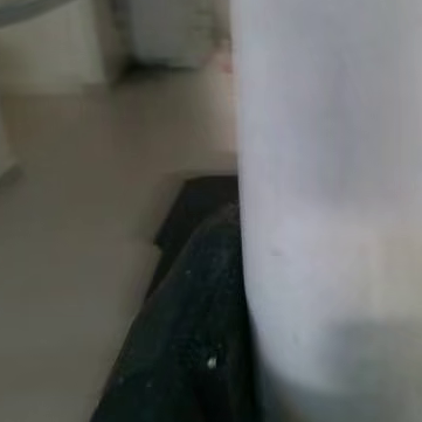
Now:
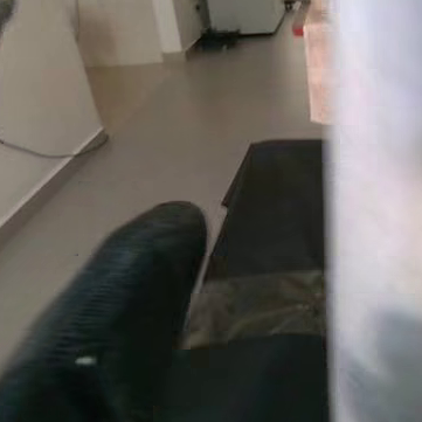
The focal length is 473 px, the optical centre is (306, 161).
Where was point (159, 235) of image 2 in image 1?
on the gripper
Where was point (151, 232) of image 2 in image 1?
on the gripper
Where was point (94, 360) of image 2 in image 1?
on the gripper
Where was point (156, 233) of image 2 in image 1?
on the gripper
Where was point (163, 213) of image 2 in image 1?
on the gripper
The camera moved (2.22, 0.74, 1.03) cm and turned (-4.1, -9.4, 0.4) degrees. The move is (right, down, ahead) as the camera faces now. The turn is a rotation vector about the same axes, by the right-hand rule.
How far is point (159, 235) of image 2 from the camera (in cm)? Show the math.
Match in image 1: it moves with the camera, so can't triangulate
Depth ≈ 8.2 cm
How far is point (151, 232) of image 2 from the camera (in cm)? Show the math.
Match in image 1: it moves with the camera, so can't triangulate
Depth ≈ 8.3 cm
